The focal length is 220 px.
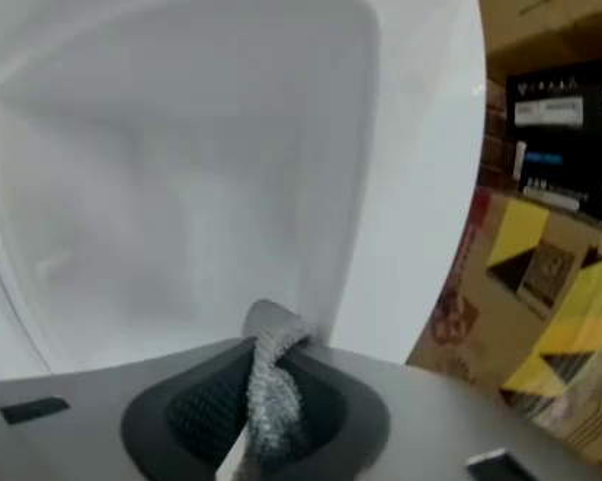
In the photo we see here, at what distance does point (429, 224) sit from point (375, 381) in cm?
5.9

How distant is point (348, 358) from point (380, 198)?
0.208ft

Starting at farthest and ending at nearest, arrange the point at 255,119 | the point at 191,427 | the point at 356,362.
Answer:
the point at 255,119
the point at 356,362
the point at 191,427

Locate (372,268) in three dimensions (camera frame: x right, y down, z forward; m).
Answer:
(0.028, 0.011, 0.084)

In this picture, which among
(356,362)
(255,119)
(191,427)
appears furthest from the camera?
(255,119)

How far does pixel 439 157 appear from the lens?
7.0 centimetres

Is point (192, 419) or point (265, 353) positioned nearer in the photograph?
point (192, 419)

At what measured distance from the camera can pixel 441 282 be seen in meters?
0.091

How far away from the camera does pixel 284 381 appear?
0.087 meters

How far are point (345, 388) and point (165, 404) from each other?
5.6cm

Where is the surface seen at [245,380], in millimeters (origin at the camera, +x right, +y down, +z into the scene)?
(-23, 62, 86)

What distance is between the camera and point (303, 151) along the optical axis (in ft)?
0.641

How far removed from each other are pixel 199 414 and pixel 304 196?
0.183 meters

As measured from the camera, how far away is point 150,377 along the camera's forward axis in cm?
5.7

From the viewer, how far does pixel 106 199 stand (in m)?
0.178

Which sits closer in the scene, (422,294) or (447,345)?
(422,294)

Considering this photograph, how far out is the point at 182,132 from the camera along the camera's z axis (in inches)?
7.00

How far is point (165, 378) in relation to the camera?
0.058 metres

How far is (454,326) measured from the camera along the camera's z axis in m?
0.226

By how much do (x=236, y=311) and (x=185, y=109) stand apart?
0.224m

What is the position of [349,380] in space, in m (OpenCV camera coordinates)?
(0.018, 0.049, 0.071)

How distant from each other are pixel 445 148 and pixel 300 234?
0.161 m
